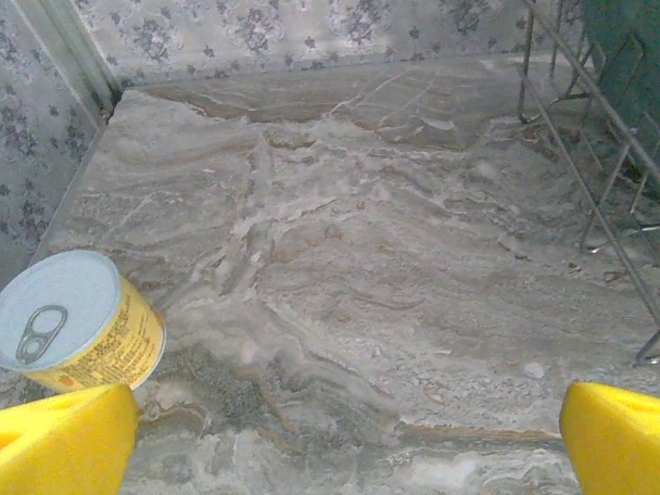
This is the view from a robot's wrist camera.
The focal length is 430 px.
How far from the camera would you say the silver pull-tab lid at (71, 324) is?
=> 0.235 m
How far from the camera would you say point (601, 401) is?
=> 0.078 m
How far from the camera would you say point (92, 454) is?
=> 0.081 m
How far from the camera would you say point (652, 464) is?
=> 0.065 m
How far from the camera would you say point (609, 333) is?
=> 0.258 m
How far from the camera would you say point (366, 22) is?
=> 0.456 m
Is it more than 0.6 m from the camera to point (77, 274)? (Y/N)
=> N
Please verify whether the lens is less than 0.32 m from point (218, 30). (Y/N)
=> N
